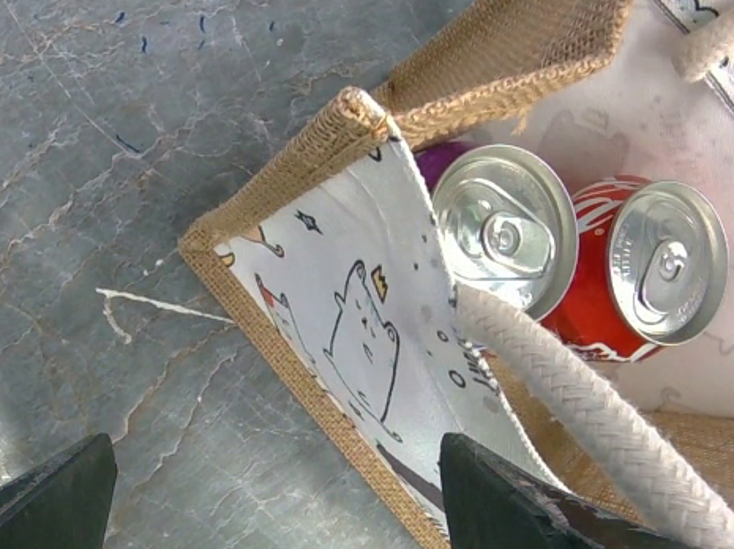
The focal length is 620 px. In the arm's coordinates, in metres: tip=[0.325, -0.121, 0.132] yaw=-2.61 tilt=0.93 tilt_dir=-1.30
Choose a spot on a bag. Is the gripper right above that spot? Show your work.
Bag: pixel (355, 324)
Going straight down, the gripper lands at: (186, 410)
Gap right in the picture ≈ 0.030 m
Gap up in the picture ≈ 0.030 m
Picture right, in the arm's axes = (cos(yaw), sin(yaw)) = (cos(-2.61), sin(-2.61)) = (-0.862, -0.507)
Picture up, in the arm's axes = (-sin(yaw), cos(yaw)) = (0.507, -0.862)
Move = gap right × picture right + gap up × picture up = 0.030 × (-0.862, -0.507) + 0.030 × (0.507, -0.862) = (-0.011, -0.041) m
Target = tip + move = (0.325, -0.121) + (-0.011, -0.041) = (0.314, -0.162) m
Distance to move = √((-0.011)² + (-0.041)²) = 0.042 m
Lined up (within 0.02 m)? 0.042 ≥ 0.02, so no
